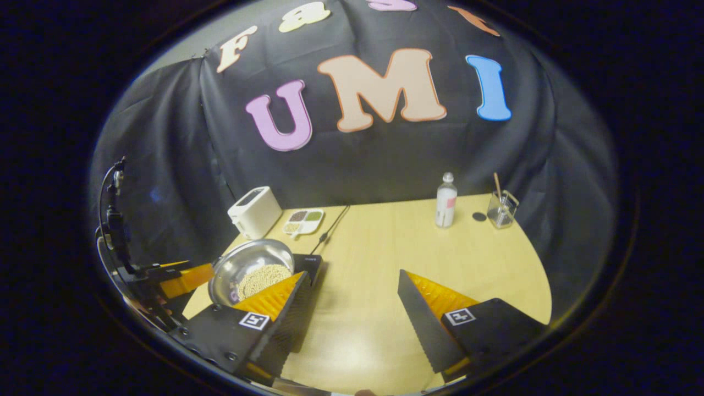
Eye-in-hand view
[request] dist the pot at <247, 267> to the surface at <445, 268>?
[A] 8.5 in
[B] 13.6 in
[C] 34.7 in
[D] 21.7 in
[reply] D
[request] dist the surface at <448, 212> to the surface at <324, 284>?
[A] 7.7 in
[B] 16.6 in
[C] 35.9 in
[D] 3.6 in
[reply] B
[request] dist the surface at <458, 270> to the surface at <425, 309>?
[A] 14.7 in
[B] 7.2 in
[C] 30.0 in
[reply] A
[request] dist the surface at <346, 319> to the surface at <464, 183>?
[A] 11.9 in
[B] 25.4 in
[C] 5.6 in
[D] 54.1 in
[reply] B
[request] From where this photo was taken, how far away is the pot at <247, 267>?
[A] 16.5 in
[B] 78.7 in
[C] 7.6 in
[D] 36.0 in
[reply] A
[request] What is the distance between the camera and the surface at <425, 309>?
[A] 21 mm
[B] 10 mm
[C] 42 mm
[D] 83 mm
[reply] D
